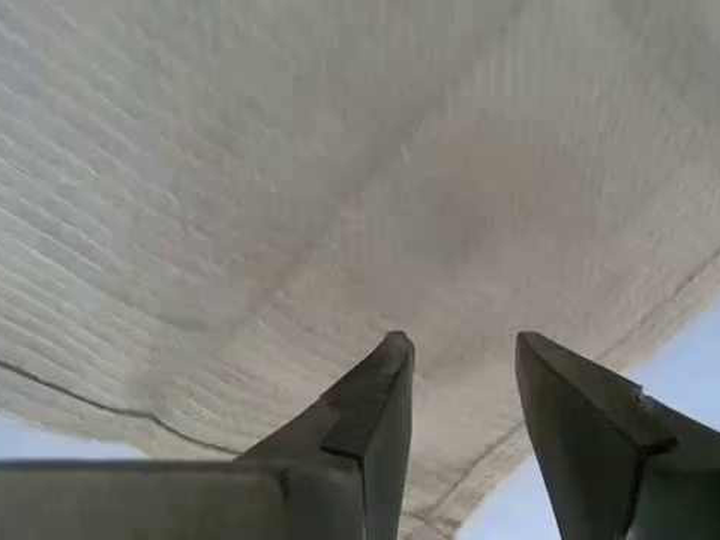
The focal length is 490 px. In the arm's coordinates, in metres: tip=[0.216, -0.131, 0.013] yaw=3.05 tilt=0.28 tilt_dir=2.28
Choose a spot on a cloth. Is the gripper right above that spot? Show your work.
Cloth: at (254, 180)
Going straight down, the gripper lands at: (436, 300)
Offset right in the image: about -0.041 m
Offset up in the image: about 0.036 m
Image right, in the arm's axes = (cos(yaw), sin(yaw)) = (cos(3.05), sin(3.05)) = (-0.996, 0.091)
Image up, in the arm's axes = (-sin(yaw), cos(yaw)) = (-0.091, -0.996)
Move = offset right * image right + offset up * image up = -0.041 * (-0.996, 0.091) + 0.036 * (-0.091, -0.996) = (0.038, -0.040) m
New position = tip + move = (0.216, -0.131) + (0.038, -0.040) = (0.254, -0.171) m
Length of the move = sqrt(0.038^2 + (-0.040)^2) = 0.055 m
Lined up (within 0.02 m)? 0.055 >= 0.02, so no
